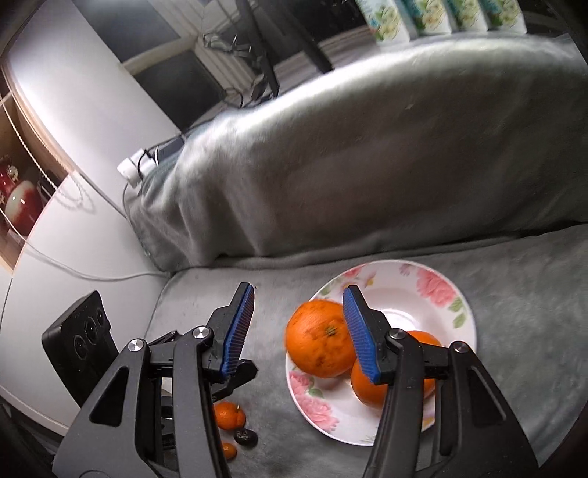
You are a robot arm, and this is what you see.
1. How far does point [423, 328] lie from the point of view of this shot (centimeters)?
17.1 centimeters from the camera.
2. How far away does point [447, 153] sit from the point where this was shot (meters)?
The depth is 0.135 meters.
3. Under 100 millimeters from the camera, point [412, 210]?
no
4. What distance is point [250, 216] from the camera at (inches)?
It's roughly 10.4 inches from the lens.
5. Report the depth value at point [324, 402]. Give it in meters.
Approximately 0.167 meters.
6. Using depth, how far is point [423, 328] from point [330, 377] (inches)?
About 3.7 inches apart.
